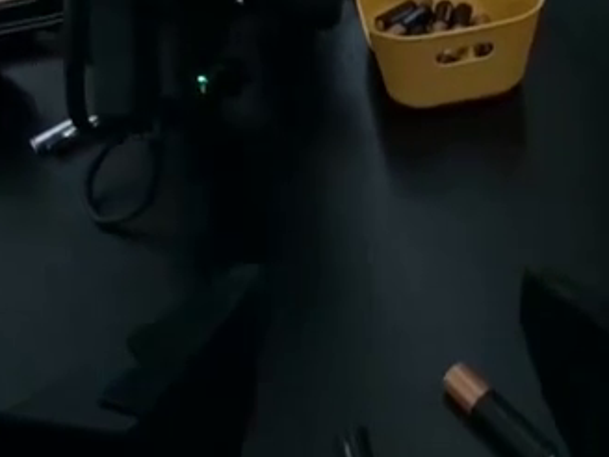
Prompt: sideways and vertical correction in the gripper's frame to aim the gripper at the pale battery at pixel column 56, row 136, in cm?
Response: left by 20.1 and down by 5.1

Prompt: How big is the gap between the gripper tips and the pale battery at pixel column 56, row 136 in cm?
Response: 36.2

